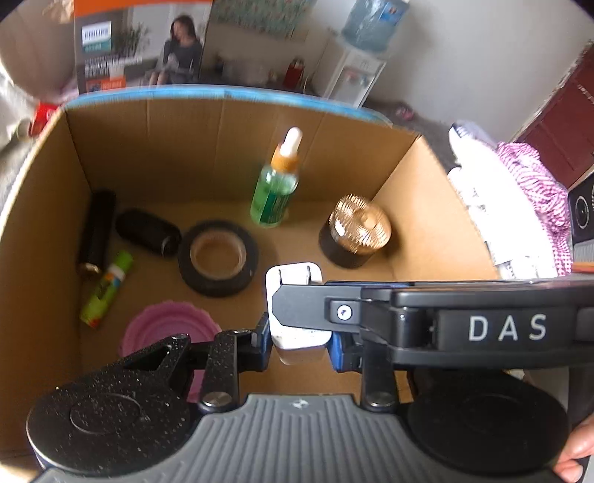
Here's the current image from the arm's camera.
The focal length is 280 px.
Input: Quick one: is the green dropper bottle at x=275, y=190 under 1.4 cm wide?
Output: no
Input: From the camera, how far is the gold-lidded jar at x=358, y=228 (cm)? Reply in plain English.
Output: The gold-lidded jar at x=358, y=228 is at a depth of 24.2 cm.
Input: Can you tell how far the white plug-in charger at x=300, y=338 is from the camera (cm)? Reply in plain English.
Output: The white plug-in charger at x=300, y=338 appears at a camera distance of 11.2 cm.
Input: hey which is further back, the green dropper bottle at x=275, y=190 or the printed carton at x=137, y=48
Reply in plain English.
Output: Of the green dropper bottle at x=275, y=190 and the printed carton at x=137, y=48, the one sitting further away is the printed carton.
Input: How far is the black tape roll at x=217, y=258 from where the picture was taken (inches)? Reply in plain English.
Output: The black tape roll at x=217, y=258 appears at a camera distance of 8.9 in.
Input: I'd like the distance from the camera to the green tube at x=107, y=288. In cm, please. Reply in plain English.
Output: The distance between the lens and the green tube at x=107, y=288 is 17.4 cm.
